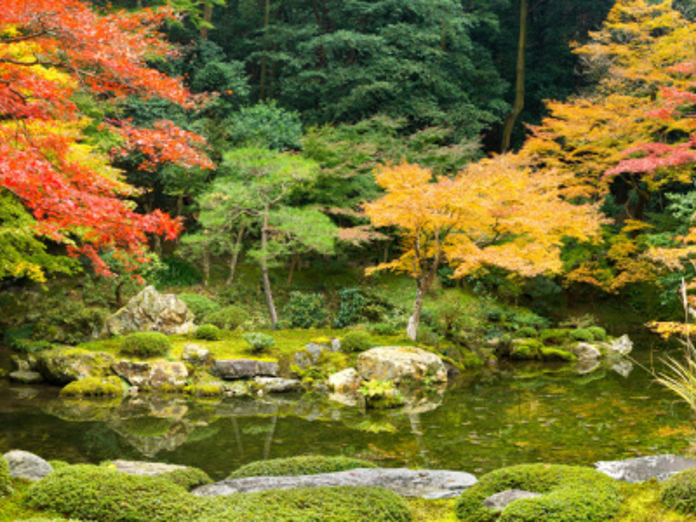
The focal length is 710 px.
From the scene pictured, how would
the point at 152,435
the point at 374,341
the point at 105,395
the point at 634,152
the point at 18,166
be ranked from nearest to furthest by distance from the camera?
the point at 18,166
the point at 152,435
the point at 105,395
the point at 374,341
the point at 634,152

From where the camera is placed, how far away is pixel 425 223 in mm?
13226

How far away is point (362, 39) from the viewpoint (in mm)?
20605

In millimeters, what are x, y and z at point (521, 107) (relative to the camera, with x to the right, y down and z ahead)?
(5914, -5253, 23872)

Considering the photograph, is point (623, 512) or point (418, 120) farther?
point (418, 120)

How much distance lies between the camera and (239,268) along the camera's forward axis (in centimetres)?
1927

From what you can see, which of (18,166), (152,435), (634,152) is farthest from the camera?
(634,152)

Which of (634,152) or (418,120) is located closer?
(634,152)

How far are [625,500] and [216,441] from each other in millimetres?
5404

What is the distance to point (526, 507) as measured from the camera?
147 inches

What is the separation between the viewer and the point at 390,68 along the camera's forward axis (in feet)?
68.1

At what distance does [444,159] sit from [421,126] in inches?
129

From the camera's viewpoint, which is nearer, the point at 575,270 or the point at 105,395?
the point at 105,395

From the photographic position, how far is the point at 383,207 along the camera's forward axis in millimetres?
13165

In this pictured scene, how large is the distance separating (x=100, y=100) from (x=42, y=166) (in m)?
11.1

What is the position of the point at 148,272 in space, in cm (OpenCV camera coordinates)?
(-442, 25, 1582)

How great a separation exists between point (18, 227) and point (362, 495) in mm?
9026

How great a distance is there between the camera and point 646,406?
9911mm

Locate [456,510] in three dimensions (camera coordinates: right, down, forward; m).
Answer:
(0.66, 1.51, 4.25)

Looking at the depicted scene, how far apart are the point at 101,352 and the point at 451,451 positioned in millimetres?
6743

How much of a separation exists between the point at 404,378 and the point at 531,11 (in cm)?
1937

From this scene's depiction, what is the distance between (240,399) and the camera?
11.2 meters

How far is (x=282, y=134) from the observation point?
1856 centimetres
